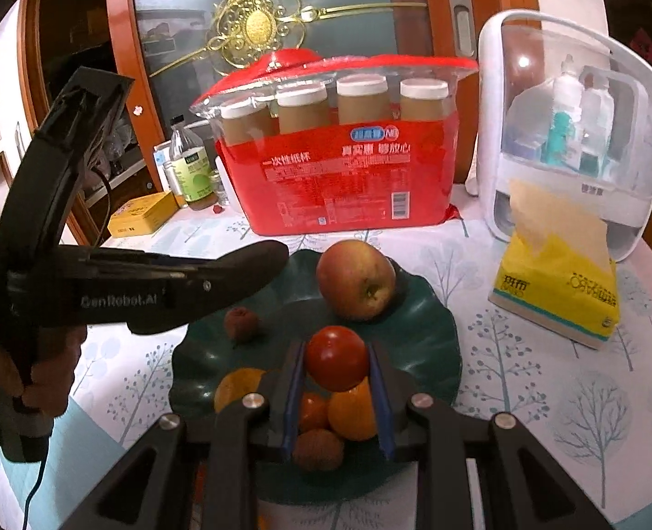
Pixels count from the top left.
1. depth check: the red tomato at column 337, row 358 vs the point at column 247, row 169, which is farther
The point at column 247, row 169 lies farther out.
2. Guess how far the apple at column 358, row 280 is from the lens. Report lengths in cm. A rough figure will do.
It's 22 centimeters away.
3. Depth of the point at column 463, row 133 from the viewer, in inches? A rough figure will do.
That's 15 inches.
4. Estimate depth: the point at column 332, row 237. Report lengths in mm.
I'd say 371 millimeters.
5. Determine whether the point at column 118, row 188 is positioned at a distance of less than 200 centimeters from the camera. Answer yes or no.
Yes
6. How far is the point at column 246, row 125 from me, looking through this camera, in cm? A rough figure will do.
About 28 centimeters.
